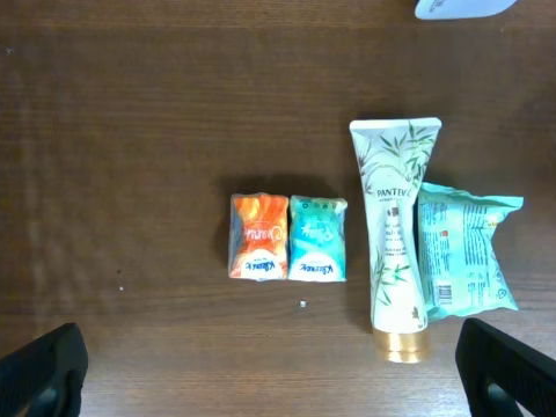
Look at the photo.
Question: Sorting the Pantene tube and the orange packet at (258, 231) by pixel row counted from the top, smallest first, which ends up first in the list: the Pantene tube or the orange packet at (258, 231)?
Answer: the Pantene tube

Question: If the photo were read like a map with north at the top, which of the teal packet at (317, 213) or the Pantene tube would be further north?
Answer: the Pantene tube

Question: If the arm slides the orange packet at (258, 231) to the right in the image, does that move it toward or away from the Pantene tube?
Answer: toward

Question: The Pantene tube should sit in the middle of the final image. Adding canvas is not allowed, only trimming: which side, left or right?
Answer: left

